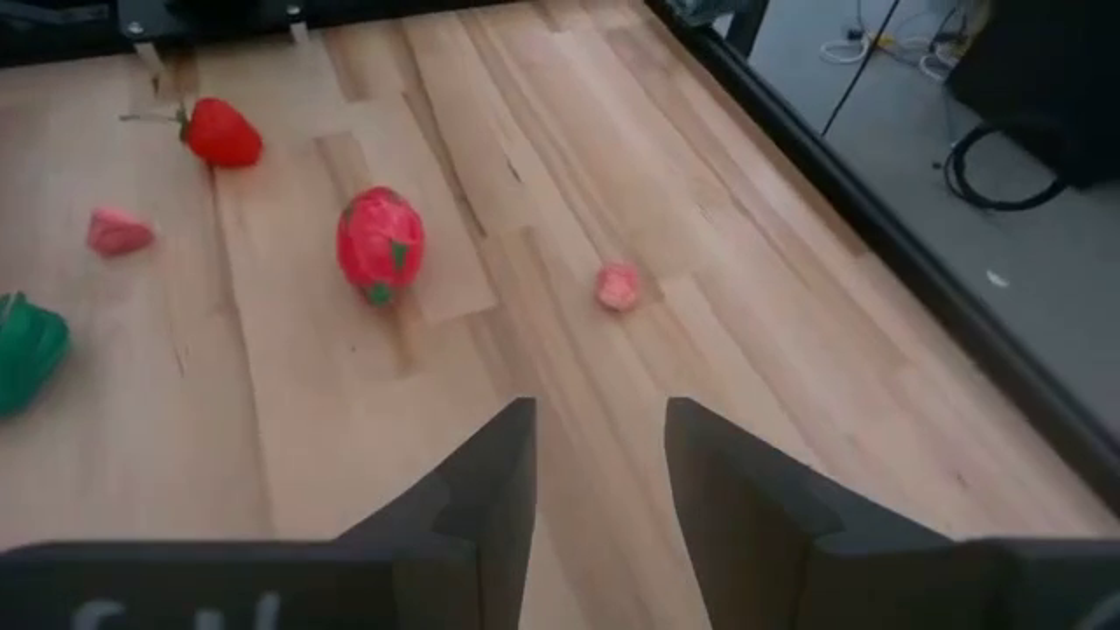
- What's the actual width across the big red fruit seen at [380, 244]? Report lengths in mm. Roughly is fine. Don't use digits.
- Forty-nine millimetres.
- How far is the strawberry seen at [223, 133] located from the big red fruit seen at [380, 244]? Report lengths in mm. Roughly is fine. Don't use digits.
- One hundred fifty-two millimetres.
